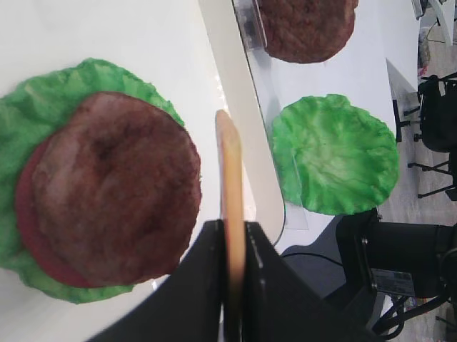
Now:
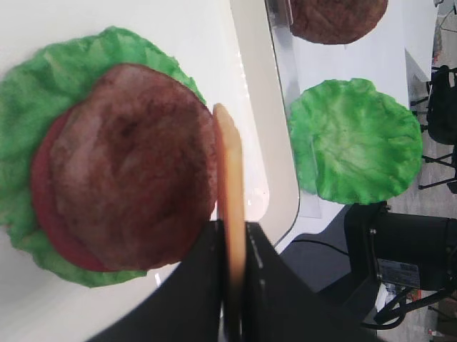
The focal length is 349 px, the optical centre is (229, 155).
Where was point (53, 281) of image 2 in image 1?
[40, 298]
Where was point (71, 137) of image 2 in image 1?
[51, 161]
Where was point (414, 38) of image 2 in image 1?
[397, 51]
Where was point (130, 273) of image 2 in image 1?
[116, 288]
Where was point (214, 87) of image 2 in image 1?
[195, 109]
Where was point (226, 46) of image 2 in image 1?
[204, 70]
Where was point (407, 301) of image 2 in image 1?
[404, 310]
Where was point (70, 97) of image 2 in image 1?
[51, 124]
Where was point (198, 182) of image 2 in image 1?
[177, 198]
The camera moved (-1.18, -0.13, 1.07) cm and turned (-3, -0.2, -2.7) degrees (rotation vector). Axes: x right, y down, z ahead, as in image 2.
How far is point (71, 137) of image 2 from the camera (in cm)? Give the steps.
Same point in image 1: (51, 161)
Lens distortion: small
With the camera's turn undone = (51, 161) rotated by (3, 0.2, 2.7) degrees = (53, 134)
Disparity in x = 53 - 71 = -18 px
Pixels from centre = 53 - 229 = -176 px
Depth = (focal length × move right - pixels from centre × move ahead) / disparity = (349 × (-1.18) - (-176) × 1.07) / (-18) = (-411.82 - (-188.32)) / (-18) = -223.5 / (-18) = 12.4 cm
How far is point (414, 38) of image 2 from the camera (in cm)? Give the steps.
Same point in image 1: (397, 51)
Lens distortion: small
With the camera's turn undone = (397, 51) rotated by (3, 0.2, 2.7) degrees = (407, 39)
Disparity in x = 407 - 414 = -7 px, too small to triangulate
Depth by eye ≈ 85.1 cm
